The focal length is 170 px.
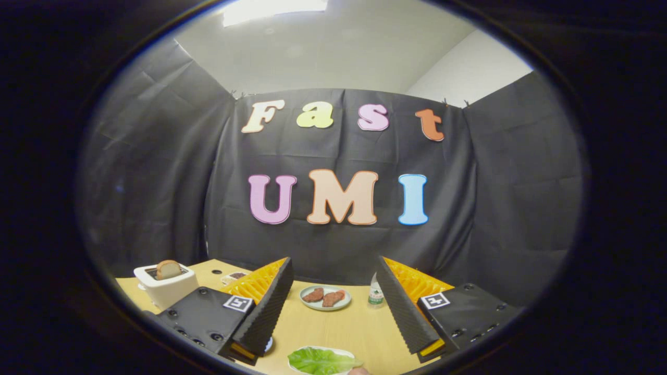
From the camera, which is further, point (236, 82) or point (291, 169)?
point (236, 82)

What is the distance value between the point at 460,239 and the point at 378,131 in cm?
82.2

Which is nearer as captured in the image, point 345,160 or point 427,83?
point 345,160

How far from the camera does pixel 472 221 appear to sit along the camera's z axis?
730 mm

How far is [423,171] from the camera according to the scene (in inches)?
31.82

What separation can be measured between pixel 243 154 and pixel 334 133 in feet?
1.854

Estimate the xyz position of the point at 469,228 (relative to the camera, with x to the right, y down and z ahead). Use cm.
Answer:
(73.6, 22.3, 72.5)

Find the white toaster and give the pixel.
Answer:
(168, 287)

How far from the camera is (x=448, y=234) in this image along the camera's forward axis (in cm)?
74.4

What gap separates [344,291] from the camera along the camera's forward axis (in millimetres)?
600

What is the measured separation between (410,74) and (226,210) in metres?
2.453

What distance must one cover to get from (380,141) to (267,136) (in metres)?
0.656

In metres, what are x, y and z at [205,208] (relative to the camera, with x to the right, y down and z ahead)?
(-0.852, 0.107, 0.854)

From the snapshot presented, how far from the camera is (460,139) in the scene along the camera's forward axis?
788 mm

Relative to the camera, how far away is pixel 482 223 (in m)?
0.665

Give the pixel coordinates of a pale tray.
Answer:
(341, 351)

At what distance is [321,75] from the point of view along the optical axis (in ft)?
4.956

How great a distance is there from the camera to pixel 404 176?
80.9cm

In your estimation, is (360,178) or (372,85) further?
(372,85)
